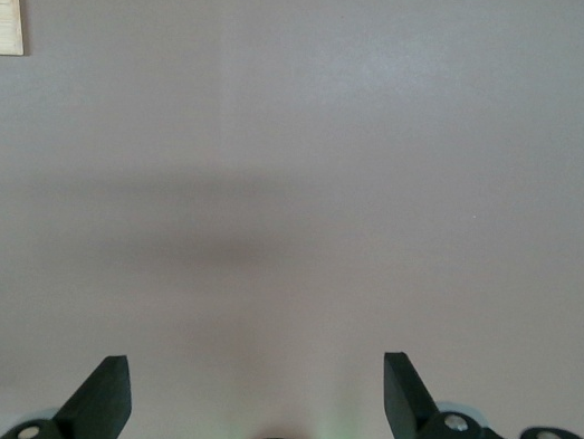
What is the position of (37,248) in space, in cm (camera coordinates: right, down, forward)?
(-38.9, 4.4, 65.1)

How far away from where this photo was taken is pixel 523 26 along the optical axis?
1.823 feet

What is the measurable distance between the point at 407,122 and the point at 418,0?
156 mm

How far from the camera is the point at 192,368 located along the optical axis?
27.51 inches

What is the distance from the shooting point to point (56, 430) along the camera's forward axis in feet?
0.355

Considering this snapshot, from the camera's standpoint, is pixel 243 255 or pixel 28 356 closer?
pixel 243 255

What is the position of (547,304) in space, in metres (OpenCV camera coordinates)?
(0.386, 0.128, 0.657)

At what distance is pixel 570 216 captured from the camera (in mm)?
621

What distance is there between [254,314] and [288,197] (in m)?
0.193

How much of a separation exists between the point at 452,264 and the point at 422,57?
29.9cm

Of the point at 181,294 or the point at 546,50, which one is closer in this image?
the point at 546,50

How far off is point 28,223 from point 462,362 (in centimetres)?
70.1

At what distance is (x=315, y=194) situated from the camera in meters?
0.622

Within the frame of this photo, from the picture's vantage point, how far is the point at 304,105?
58.9cm

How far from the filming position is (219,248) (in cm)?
64.5

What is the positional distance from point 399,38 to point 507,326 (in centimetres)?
45.7

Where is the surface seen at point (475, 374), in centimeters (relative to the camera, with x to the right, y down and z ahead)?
(28.8, 24.4, 69.0)

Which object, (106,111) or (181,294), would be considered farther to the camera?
(181,294)

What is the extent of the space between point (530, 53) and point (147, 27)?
51.2cm

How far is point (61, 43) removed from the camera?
0.573m

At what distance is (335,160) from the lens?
60.8 centimetres
